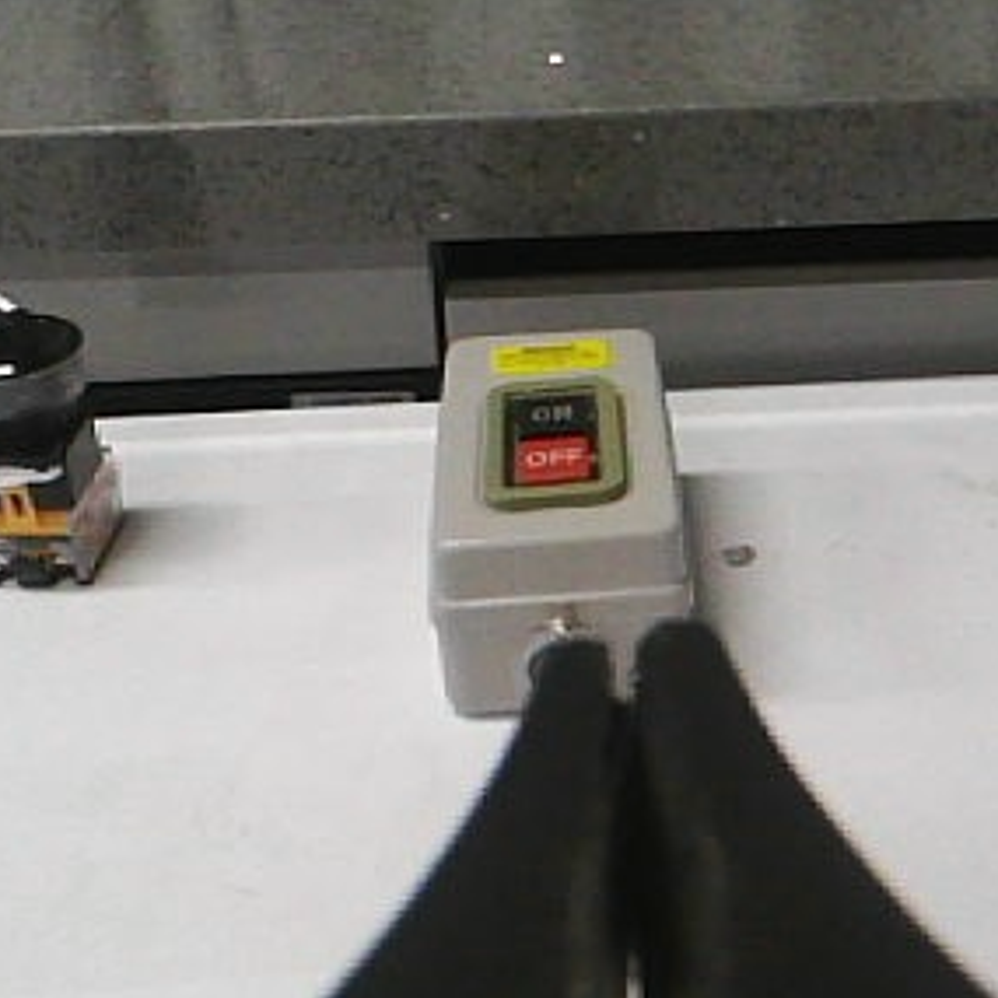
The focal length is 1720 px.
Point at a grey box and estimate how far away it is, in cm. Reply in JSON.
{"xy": [551, 555], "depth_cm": 37.9}
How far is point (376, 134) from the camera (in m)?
0.489
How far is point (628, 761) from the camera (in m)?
0.094
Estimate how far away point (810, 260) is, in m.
0.534
